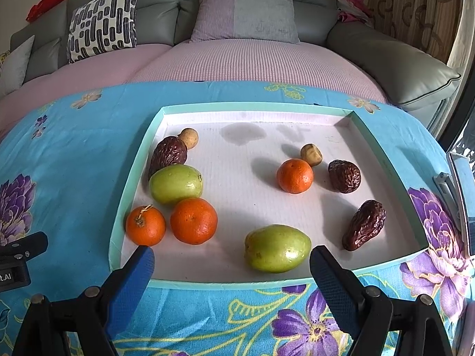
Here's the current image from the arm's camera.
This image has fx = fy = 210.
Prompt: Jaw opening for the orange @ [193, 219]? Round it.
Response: around 0.04 m

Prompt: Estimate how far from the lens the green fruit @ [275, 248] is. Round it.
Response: around 0.15 m

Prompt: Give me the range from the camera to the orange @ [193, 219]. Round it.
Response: around 0.16 m

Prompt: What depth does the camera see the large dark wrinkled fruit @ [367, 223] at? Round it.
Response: around 0.16 m

